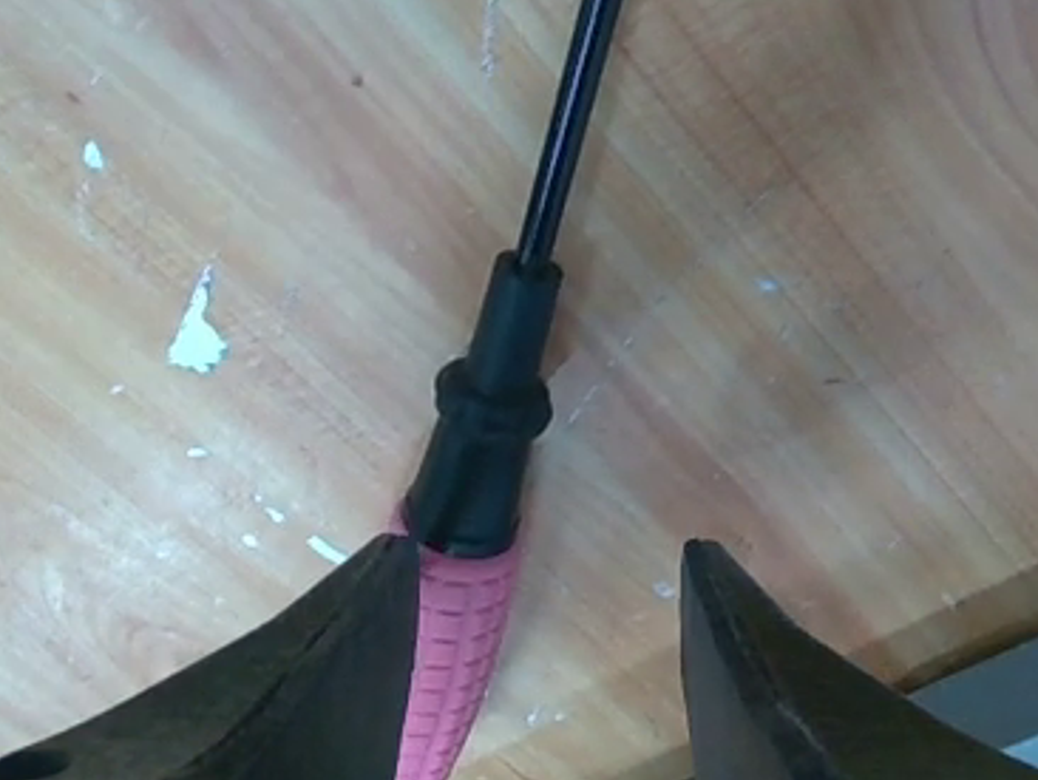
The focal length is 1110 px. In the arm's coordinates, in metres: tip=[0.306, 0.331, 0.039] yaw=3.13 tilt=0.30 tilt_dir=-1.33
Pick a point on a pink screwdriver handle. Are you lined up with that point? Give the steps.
Pink screwdriver handle: at (466, 597)
Spot straight below the gripper: (560, 476)
Error right in the picture ≈ -0.012 m
Error up in the picture ≈ -0.009 m
Picture right, in the arm's axes = (cos(yaw), sin(yaw)) = (cos(3.13), sin(3.13)) = (-1.000, 0.012)
Picture up, in the arm's axes = (-sin(yaw), cos(yaw)) = (-0.012, -1.000)
Move = error right · picture right + error up · picture up = -0.012 · (-1.000, 0.012) + (-0.009) · (-0.012, -1.000) = (0.012, 0.009) m
Goal = tip + move = (0.306, 0.331) + (0.012, 0.009) = (0.318, 0.340) m
Length of the move = √(0.012² + 0.009²) = 0.015 m
Lined up (within 0.02 m)? 0.015 < 0.02, so yes
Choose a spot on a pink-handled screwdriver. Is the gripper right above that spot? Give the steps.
Pink-handled screwdriver: at (460, 511)
Spot straight below the gripper: (560, 476)
Error right in the picture ≈ -0.012 m
Error up in the picture ≈ 0.005 m (measured parallel to the ground, though from here the point appears below the landing spot)
Picture right, in the arm's axes = (cos(yaw), sin(yaw)) = (cos(3.13), sin(3.13)) = (-1.000, 0.012)
Picture up, in the arm's axes = (-sin(yaw), cos(yaw)) = (-0.012, -1.000)
Move = error right · picture right + error up · picture up = -0.012 · (-1.000, 0.012) + 0.005 · (-0.012, -1.000) = (0.012, -0.005) m
Goal = tip + move = (0.306, 0.331) + (0.012, -0.005) = (0.318, 0.326) m
Length of the move = √(0.012² + (-0.005)²) = 0.013 m
Lined up (within 0.02 m)? 0.013 < 0.02, so yes
